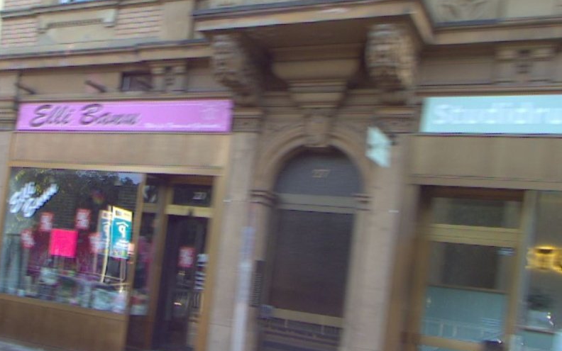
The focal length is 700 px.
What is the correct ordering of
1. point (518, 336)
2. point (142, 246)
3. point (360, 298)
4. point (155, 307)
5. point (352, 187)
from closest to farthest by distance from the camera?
point (518, 336) → point (360, 298) → point (352, 187) → point (155, 307) → point (142, 246)

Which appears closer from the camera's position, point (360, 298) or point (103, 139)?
point (360, 298)

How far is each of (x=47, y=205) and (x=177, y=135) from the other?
13.3ft

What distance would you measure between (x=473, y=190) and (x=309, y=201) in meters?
1.96

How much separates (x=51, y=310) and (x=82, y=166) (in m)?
2.18

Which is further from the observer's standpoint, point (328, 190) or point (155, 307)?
point (155, 307)

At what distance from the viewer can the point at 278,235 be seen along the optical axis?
9522 millimetres

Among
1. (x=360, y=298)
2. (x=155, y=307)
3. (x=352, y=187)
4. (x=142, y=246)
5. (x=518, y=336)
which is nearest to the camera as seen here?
(x=518, y=336)

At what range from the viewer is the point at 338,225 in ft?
30.4

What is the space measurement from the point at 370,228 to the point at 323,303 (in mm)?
1136

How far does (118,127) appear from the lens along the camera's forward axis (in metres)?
10.3

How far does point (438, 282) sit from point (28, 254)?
6750mm

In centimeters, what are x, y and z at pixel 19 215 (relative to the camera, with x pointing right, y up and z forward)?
(-436, -60, 1125)

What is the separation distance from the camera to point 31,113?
1103cm

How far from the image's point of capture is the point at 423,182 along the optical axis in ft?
28.1

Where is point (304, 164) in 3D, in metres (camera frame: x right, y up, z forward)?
(0.29, 0.12, 9.57)

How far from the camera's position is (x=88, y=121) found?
10.5m

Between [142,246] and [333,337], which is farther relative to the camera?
[142,246]

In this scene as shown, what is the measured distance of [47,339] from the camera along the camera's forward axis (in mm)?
10103

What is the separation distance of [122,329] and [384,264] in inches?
149

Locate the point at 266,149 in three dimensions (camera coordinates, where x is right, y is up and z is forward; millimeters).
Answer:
(-214, 323, 9458)

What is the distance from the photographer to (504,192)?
886 cm

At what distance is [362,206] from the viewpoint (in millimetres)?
8866
